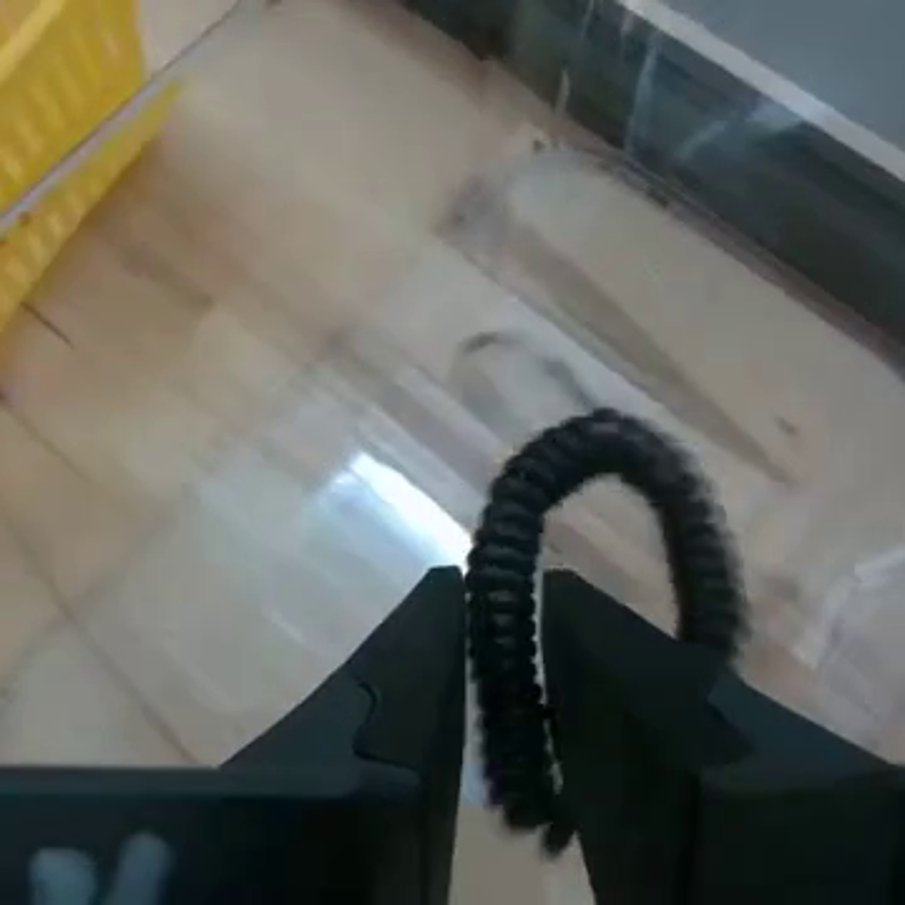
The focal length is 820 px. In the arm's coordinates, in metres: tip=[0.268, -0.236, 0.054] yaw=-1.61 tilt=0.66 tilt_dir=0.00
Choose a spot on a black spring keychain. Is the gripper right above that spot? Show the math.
Black spring keychain: at (509, 592)
Spot straight below the gripper: (502, 597)
Error right in the picture ≈ 0.000 m
Error up in the picture ≈ -0.001 m
Picture right, in the arm's axes = (cos(yaw), sin(yaw)) = (cos(-1.61), sin(-1.61)) = (-0.039, -0.999)
Picture up, in the arm's axes = (-sin(yaw), cos(yaw)) = (0.999, -0.039)
Move = error right × picture right + error up × picture up = 0.000 × (-0.039, -0.999) + (-0.001) × (0.999, -0.039) = (-0.001, 0.000) m
Target = tip + move = (0.268, -0.236) + (-0.001, 0.000) = (0.267, -0.236) m
Distance to move = √((-0.001)² + 0.000²) = 0.001 m
Lined up (within 0.02 m)? 0.001 < 0.02, so yes
